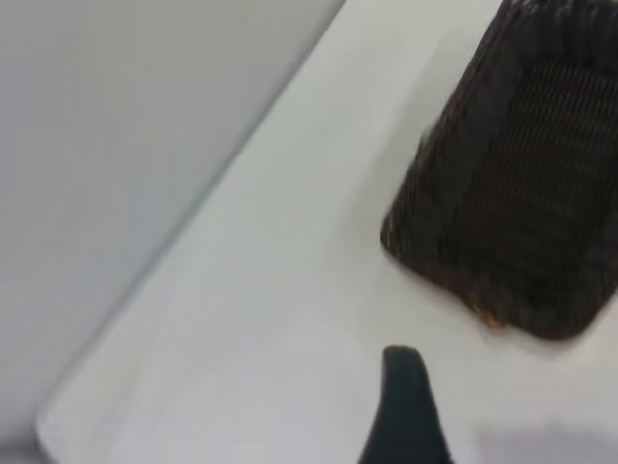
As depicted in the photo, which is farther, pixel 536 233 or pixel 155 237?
pixel 155 237

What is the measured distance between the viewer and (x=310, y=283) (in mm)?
709

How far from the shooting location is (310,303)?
2.307 ft

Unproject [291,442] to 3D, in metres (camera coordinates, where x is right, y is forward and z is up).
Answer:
(-0.027, 0.670, -0.229)

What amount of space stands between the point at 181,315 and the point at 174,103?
267mm

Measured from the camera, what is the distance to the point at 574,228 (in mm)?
561

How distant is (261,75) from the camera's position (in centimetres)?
76.6

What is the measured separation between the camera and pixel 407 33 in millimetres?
745

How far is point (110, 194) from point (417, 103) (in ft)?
1.252

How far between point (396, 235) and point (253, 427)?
30.0 cm

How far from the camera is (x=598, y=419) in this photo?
568 millimetres

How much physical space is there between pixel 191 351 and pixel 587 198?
0.484 m

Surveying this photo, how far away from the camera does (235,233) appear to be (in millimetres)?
766

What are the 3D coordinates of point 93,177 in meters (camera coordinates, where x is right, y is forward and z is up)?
(-0.249, 0.667, 0.069)

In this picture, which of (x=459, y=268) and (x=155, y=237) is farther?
(x=155, y=237)

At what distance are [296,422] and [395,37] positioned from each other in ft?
1.593

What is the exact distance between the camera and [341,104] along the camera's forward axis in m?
0.755

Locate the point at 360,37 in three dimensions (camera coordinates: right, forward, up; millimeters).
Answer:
(58, 770, 262)

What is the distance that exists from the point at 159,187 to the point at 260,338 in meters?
0.230

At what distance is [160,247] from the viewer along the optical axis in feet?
2.650
